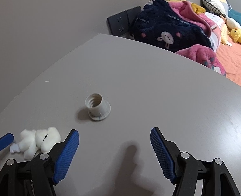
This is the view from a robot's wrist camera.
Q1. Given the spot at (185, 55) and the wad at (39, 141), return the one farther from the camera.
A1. Farther: the spot at (185, 55)

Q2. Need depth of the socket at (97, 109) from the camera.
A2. It's 15.5 centimetres away.

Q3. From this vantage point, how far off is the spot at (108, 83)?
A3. The depth is 21.0 centimetres.

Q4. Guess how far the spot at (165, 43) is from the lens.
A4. It's about 34.0 centimetres away.

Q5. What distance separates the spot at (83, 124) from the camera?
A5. Depth: 16.9 centimetres.

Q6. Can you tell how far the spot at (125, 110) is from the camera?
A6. Maybe 17.1 centimetres.

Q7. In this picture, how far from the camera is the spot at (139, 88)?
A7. Estimated at 19.1 centimetres.

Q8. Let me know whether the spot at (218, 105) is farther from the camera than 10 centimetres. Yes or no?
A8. yes

